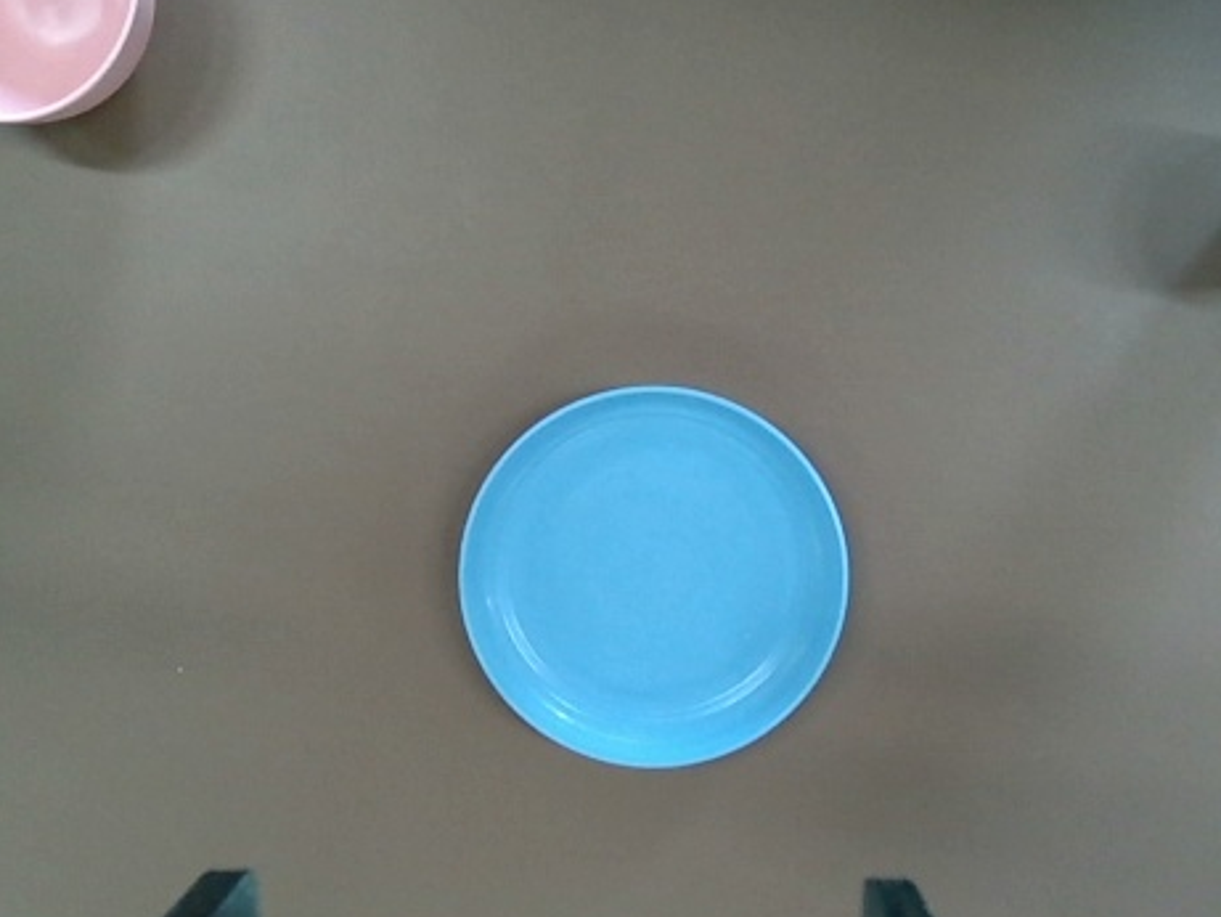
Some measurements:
- Would a finger opening of 40 cm be too small for the blue plate at x=658, y=549? Return a boolean.
- false
- Taking the small pink bowl at x=3, y=1 as the starting point, is the blue plate at x=658, y=549 up or down in the frame?
- down
- Which way across the photo must the blue plate at x=658, y=549 be dragged so that it reaches the small pink bowl at x=3, y=1? Answer right or left.
- left
